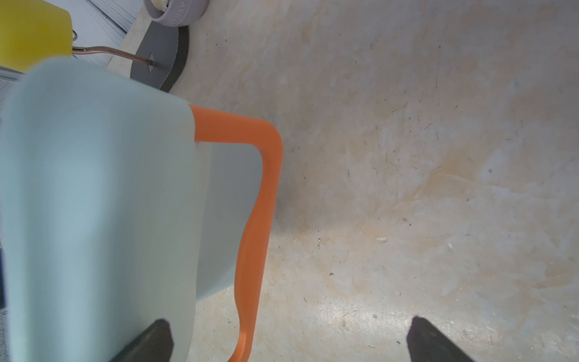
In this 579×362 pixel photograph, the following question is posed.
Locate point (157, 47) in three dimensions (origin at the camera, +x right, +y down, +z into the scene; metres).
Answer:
(-0.242, -0.229, 0.448)

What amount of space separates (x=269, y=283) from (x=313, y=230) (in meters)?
0.10

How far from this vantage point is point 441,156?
0.20m

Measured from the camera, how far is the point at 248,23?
327 mm

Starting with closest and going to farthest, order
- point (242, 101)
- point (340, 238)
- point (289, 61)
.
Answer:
point (340, 238), point (289, 61), point (242, 101)

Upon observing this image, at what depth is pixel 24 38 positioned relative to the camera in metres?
0.26

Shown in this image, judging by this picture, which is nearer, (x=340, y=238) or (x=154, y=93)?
(x=154, y=93)

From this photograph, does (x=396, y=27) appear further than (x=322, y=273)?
No

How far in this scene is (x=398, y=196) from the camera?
0.719ft

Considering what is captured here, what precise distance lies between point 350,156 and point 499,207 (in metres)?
0.12

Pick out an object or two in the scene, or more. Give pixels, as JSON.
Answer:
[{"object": "orange handle", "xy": [270, 182]}]

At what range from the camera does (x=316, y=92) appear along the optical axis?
0.27 meters

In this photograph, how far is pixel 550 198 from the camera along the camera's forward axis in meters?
0.16

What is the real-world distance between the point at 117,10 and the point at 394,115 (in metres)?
0.63

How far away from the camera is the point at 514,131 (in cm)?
16.8

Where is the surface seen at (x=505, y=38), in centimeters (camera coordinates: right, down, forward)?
(15.2, -9.3, 16.9)

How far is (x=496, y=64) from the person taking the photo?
0.17 meters

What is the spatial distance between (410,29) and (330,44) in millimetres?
78
